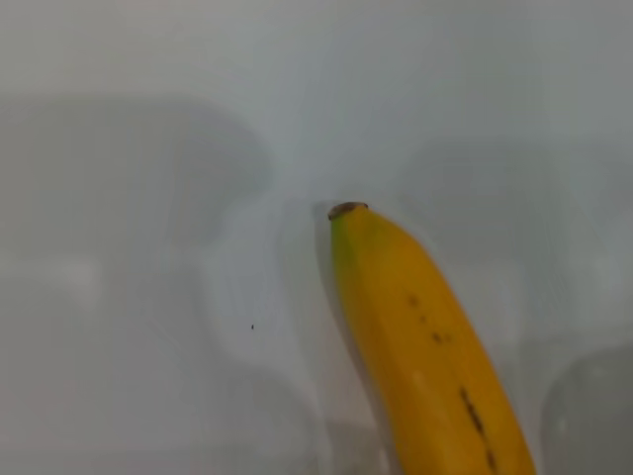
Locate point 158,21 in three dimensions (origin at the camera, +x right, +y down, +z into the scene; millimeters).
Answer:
(-52, -75, 209)

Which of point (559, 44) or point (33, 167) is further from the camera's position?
point (559, 44)

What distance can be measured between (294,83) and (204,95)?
1.35 inches

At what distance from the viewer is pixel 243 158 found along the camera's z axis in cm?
20.8

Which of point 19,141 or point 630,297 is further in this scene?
point 630,297

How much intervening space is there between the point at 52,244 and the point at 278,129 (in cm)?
8.5

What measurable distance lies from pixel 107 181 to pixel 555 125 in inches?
7.30

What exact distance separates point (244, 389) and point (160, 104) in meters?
0.10

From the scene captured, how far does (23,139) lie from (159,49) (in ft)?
0.18

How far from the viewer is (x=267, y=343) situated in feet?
0.64

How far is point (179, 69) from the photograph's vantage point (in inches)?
8.16

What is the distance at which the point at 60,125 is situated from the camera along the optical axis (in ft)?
0.62

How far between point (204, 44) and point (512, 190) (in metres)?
0.13

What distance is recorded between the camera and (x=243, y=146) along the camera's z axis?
0.688 feet

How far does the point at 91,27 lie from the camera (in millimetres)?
200

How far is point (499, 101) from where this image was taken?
252 millimetres

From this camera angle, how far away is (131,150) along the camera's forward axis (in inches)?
7.68

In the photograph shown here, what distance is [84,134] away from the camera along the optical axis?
191 mm

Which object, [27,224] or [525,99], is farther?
[525,99]

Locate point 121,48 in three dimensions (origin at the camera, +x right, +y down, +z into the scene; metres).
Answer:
(-0.063, -0.064, 0.202)

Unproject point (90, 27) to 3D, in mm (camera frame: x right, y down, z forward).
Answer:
(-72, -70, 200)
